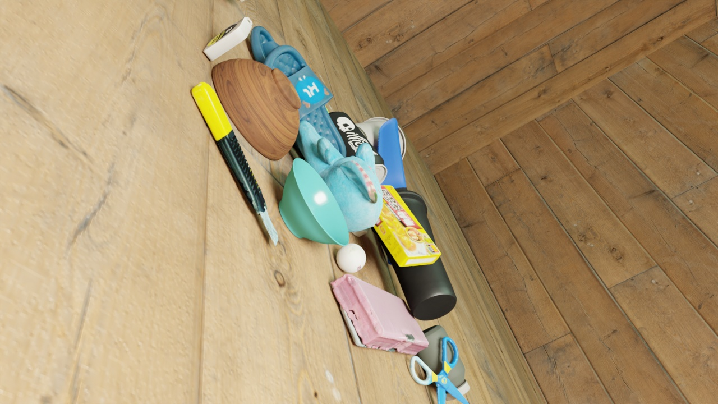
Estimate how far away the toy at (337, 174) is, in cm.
74.6
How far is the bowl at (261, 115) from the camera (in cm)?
68.5
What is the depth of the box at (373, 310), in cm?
71.0
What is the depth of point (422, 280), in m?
0.800
